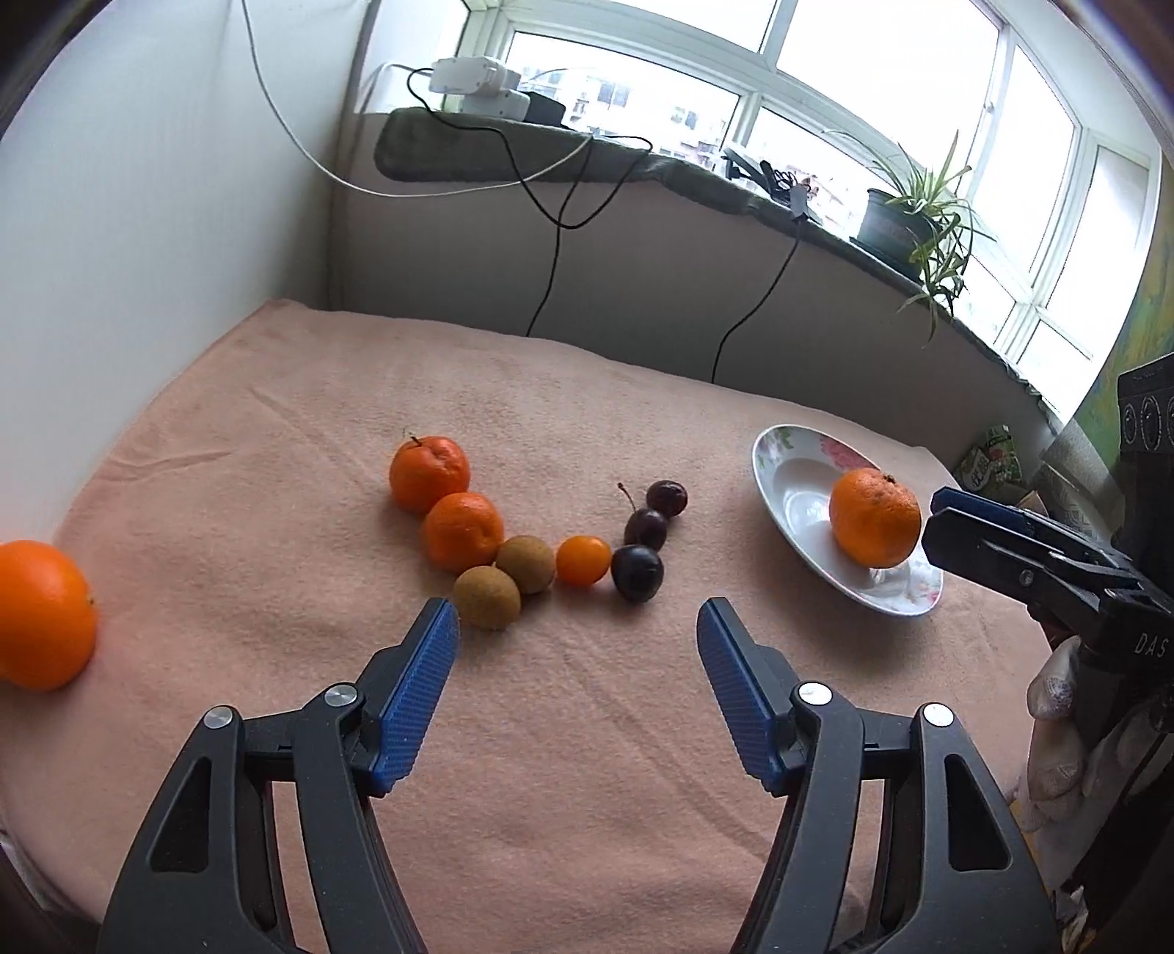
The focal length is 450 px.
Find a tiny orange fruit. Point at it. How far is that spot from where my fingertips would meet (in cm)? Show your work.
Where the fingertips would meet: pixel (577, 605), depth ≈ 13.1 cm
Tiny orange fruit: pixel (585, 558), depth ≈ 20.2 cm
Forward = object depth - fingertip depth = 20.2 - 13.1 = 7.1 cm
Right of the fingertips ≈ 0.3 cm
Down from the fingertips ≈ -0.3 cm
Distance = √(forward² + right² + down²) = √(7.1² + 0.3² + (-0.3)²) = 7.1 cm
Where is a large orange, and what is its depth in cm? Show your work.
Position in the image: (462, 531)
Opposite edges: (424, 544), (501, 518)
Span in pixels = √((501 - 424)² + (544 - 518)²) = 81 px
Real span ≈ 3.6 cm
Distance from the camera = focal length × real span / span in pixels = 450 × 3.6 / 81 = 20.0 cm
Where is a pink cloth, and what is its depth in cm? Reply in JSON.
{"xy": [577, 806], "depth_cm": 13.4}
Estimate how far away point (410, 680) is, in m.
0.081
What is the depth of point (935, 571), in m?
0.251
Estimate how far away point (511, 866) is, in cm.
11.1
